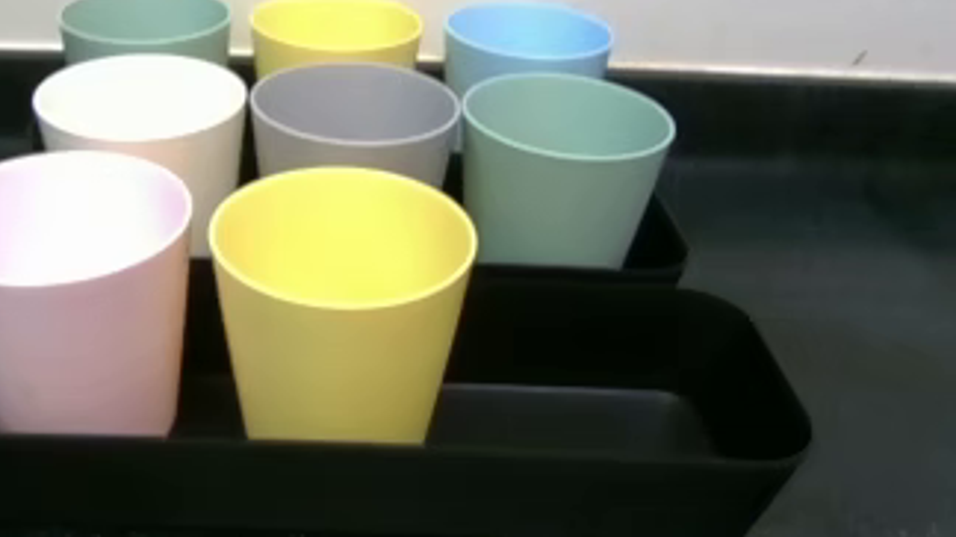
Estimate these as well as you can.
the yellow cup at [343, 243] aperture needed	6 cm
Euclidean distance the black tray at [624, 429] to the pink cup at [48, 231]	21 cm
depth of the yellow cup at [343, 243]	30 cm
